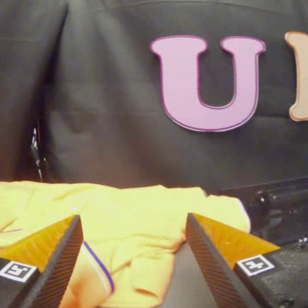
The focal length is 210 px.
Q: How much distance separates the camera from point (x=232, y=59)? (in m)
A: 0.484 metres.
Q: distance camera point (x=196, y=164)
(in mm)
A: 583 millimetres.
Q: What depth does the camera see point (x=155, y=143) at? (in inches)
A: 22.8 inches.
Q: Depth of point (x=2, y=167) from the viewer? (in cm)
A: 41.6 centimetres.
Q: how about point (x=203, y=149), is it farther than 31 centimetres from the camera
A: Yep.
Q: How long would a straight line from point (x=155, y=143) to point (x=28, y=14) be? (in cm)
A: 55.6 centimetres.
